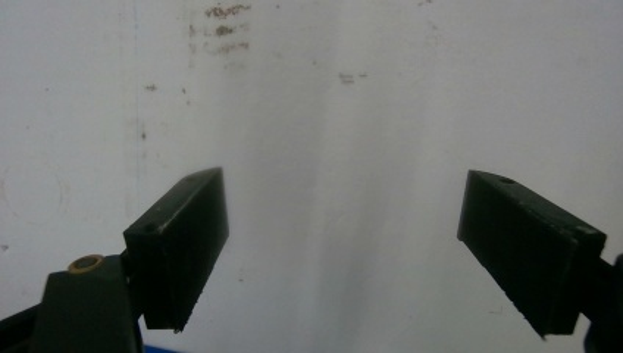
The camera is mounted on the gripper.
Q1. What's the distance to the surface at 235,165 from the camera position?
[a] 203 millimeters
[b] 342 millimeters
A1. a

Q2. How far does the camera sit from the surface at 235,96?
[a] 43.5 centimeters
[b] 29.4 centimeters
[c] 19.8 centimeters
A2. c

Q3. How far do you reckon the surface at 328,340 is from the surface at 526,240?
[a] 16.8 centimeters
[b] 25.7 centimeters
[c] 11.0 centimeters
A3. a

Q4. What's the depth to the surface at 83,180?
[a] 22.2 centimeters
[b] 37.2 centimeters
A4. a

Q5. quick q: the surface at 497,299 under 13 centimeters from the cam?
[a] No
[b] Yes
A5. a

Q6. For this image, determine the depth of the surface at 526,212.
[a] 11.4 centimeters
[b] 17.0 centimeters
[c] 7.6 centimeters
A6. c

